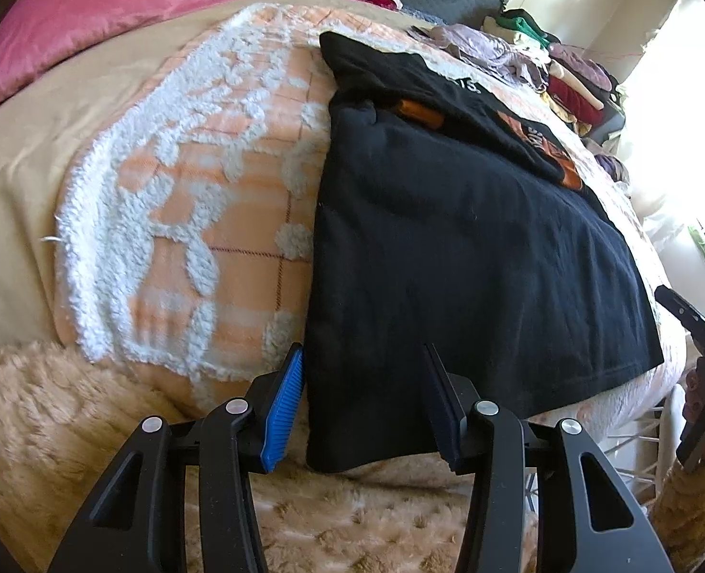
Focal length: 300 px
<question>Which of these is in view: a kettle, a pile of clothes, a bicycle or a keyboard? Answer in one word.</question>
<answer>Clothes</answer>
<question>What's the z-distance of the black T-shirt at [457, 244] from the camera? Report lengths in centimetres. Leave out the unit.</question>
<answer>14.5</answer>
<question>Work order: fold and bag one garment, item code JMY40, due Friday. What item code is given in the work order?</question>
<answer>JMY40</answer>
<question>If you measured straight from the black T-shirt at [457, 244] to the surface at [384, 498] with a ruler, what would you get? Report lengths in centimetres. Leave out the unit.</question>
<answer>14.9</answer>
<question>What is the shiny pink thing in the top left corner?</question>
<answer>A pillow or cushion</answer>
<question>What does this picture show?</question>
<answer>A black shirt with orange details is partly folded on a bed with a patterned peach and white cover, with black gripper fingers in front and a pile of clothes in the background.</answer>
